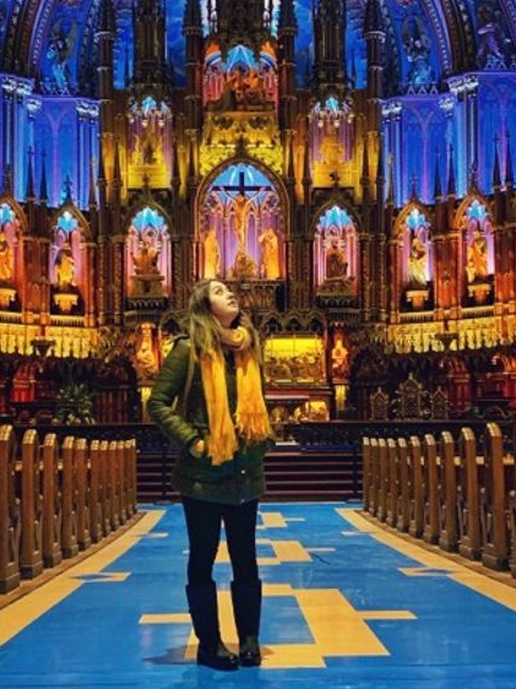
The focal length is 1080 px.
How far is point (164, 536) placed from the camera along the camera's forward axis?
12.7 m

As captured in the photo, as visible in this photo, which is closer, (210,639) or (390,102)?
(210,639)

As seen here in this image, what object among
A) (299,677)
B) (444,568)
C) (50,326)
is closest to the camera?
(299,677)

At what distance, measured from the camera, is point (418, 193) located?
30.2 m

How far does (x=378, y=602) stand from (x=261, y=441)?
106 inches

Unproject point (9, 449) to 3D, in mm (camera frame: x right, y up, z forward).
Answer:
(-1951, -823, 8406)

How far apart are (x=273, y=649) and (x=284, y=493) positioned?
49.3 feet

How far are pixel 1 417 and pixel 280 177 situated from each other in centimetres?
1026

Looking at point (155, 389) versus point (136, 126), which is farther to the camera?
point (136, 126)

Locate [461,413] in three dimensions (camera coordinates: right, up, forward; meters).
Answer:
(5.05, -1.72, 26.69)

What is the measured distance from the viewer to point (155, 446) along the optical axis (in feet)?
78.7

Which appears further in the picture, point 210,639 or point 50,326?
point 50,326

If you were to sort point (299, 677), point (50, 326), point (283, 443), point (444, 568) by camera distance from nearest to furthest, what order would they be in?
point (299, 677)
point (444, 568)
point (283, 443)
point (50, 326)

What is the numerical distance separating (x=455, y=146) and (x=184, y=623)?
2480 centimetres

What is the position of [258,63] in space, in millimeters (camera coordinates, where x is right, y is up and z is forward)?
(-3, 7842, 30198)

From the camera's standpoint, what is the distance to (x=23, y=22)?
29.2m

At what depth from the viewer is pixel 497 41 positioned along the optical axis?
28.8m

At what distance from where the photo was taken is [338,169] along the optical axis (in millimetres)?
29836

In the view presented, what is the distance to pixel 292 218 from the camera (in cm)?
2941

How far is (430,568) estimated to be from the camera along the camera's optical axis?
30.1 feet

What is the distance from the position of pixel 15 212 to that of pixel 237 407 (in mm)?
24112

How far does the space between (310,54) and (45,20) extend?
798 cm

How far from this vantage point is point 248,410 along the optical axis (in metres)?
5.12
